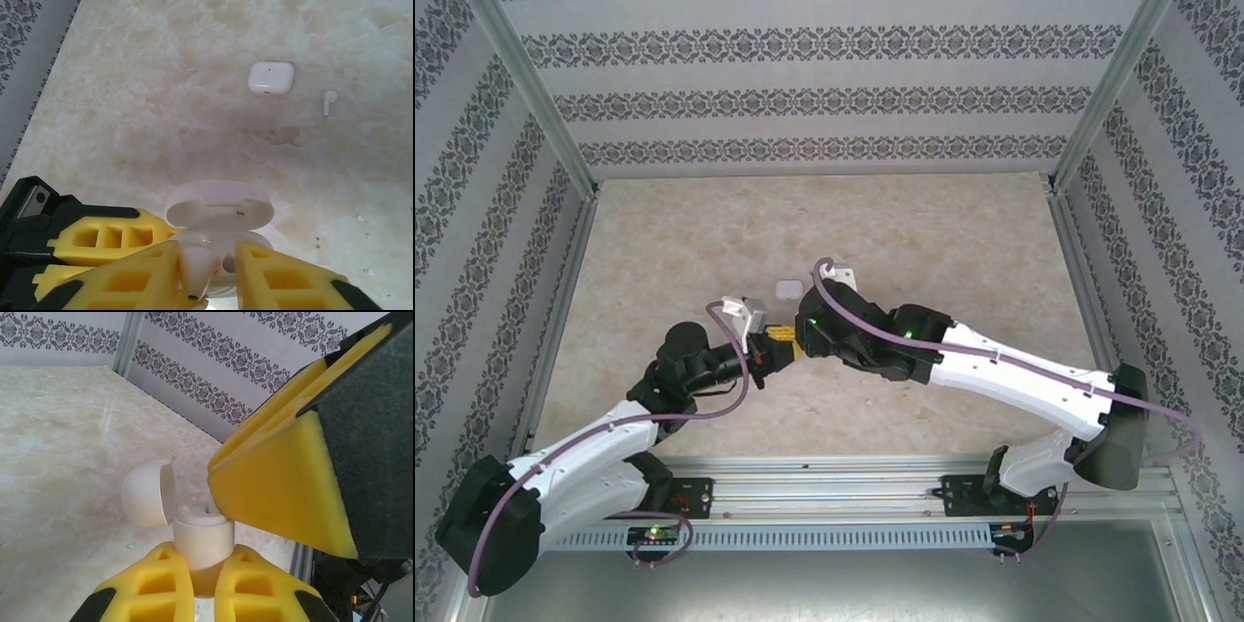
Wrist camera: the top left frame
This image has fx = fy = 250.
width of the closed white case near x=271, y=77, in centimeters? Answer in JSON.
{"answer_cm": 5.8}
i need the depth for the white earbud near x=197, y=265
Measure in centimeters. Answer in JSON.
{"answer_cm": 8.5}
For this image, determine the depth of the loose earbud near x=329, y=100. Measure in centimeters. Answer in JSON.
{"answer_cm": 31.9}
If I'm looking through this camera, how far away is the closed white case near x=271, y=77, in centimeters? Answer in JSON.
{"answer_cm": 33.6}
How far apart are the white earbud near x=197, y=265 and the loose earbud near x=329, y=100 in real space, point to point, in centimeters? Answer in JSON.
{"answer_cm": 30.2}
